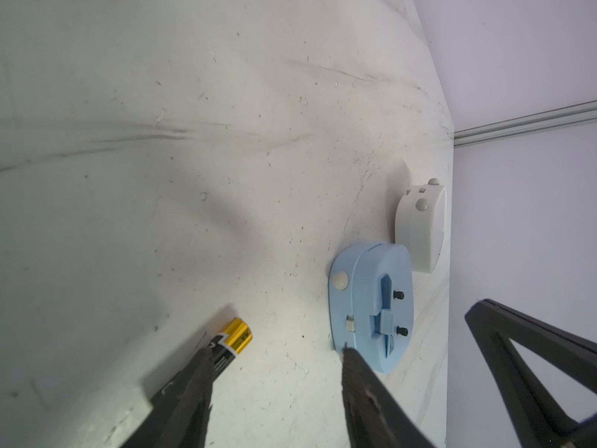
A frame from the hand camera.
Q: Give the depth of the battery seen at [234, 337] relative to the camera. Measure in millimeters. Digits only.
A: 122
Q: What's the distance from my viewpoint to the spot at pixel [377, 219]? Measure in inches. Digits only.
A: 11.3
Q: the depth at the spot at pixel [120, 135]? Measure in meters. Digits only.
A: 0.094
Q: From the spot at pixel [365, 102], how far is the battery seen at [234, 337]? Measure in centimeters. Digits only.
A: 24.9
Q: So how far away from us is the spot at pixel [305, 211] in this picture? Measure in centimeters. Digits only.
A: 18.5
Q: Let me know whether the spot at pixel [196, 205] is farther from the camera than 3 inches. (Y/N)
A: Y.
